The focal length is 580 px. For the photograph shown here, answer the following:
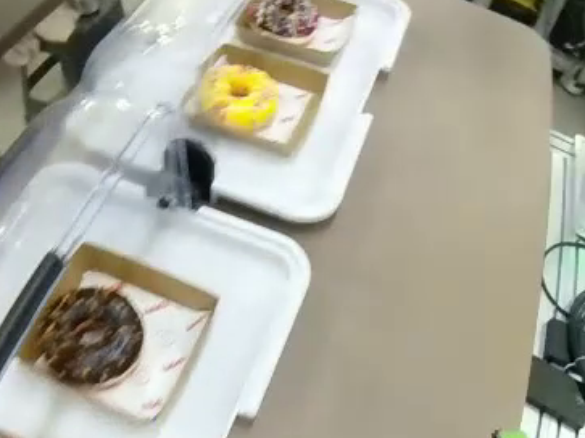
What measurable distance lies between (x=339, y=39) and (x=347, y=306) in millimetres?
389

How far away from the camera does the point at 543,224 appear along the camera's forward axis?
2.160ft

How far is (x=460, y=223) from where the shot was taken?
638 millimetres

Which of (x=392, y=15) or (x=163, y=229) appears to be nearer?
(x=163, y=229)

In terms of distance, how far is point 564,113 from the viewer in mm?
2154

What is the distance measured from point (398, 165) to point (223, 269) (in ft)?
0.828

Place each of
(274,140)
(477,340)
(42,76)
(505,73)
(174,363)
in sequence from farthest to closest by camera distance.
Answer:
(42,76)
(505,73)
(274,140)
(477,340)
(174,363)

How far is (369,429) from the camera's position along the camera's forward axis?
1.608ft

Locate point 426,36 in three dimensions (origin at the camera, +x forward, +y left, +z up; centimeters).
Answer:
(83.7, -20.0, 27.7)

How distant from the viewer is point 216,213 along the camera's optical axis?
1.860 ft

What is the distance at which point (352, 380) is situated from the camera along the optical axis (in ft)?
1.685

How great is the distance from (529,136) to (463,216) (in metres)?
0.198

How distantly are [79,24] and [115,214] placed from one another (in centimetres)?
115.0

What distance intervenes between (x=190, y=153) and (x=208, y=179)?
3.1 cm

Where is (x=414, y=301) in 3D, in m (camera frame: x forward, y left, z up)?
(0.572, -0.123, -0.082)

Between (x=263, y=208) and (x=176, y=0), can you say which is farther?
(x=263, y=208)

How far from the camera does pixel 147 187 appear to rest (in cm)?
54.8

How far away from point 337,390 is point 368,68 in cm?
43.4

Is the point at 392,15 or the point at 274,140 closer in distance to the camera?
the point at 274,140

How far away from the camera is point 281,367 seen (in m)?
0.512

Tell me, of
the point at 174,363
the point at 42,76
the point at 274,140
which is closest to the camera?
the point at 174,363

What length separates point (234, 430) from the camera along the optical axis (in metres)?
0.473

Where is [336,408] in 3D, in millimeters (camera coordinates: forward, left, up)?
(497, -39, -167)
